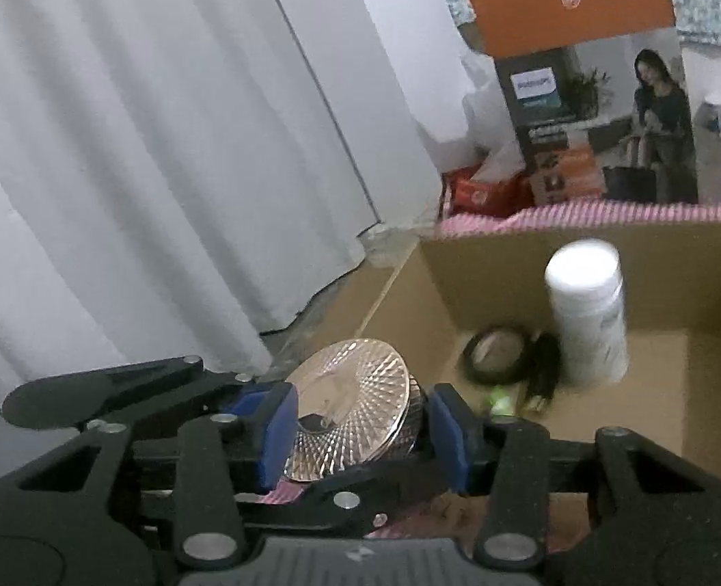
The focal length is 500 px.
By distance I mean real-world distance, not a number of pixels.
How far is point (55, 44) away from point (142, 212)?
456mm

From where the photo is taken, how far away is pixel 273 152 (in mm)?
1397

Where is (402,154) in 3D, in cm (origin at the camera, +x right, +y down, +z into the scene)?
(13.1, -42.7, 153.5)

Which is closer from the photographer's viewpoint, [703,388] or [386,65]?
[703,388]

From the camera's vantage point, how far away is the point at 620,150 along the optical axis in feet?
3.50

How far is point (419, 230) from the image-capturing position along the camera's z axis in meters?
1.66

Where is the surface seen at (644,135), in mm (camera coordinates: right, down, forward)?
(660, -359, 1015)

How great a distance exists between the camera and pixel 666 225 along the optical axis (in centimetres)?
32.3

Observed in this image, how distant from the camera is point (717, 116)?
1337mm

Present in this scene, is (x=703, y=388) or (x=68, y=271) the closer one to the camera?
(x=703, y=388)

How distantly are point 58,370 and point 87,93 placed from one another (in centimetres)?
61.3

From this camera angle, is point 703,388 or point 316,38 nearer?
point 703,388

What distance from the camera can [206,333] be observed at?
1313mm

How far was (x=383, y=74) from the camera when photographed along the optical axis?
4.526ft

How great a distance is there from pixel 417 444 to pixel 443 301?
340 millimetres

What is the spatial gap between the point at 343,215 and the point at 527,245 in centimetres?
124.2

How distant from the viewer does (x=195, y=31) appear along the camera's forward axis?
1.16 m

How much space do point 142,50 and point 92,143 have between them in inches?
10.39

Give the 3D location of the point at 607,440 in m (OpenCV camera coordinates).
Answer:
(0.044, 0.027, 0.082)

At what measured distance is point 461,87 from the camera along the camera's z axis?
5.459 feet

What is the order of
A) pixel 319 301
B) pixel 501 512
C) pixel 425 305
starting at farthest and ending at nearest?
pixel 319 301
pixel 425 305
pixel 501 512

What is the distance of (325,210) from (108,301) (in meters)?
0.72

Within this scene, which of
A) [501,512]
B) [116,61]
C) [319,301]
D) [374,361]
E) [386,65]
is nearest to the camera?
[501,512]
